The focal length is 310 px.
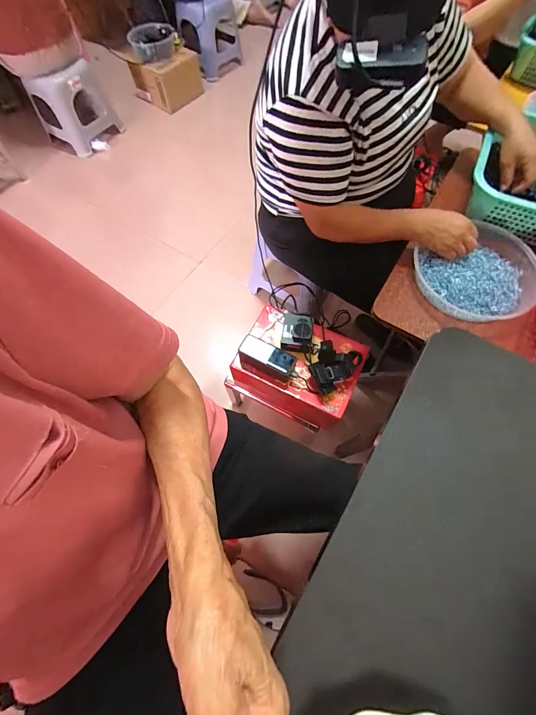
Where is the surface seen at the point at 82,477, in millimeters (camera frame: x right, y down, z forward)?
(-123, 80, 203)

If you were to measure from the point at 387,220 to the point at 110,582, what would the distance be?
2.143ft

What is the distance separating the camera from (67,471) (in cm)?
19.0

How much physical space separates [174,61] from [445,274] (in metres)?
2.219

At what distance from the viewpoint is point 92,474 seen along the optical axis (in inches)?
8.33

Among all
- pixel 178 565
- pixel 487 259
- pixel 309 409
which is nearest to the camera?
pixel 178 565

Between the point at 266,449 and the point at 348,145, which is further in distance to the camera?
the point at 348,145

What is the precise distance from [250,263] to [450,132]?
1.149m

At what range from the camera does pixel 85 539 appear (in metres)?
0.230

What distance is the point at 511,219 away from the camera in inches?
23.68

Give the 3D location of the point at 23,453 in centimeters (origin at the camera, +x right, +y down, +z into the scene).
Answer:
(-13.1, 5.1, 16.4)

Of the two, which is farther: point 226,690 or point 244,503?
point 244,503

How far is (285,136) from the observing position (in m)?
0.541

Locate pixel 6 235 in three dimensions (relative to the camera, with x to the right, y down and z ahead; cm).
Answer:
(-12.9, -6.0, 15.2)

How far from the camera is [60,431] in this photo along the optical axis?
179 millimetres

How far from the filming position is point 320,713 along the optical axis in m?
0.216

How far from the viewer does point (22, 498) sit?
17.1 cm

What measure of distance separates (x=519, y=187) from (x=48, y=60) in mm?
2106

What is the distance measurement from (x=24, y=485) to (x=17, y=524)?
2.5 centimetres

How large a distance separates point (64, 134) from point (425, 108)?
197.0 cm

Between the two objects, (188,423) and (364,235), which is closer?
(188,423)

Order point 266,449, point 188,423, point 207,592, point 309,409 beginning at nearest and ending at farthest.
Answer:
1. point 207,592
2. point 188,423
3. point 266,449
4. point 309,409

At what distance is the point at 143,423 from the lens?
11.49 inches
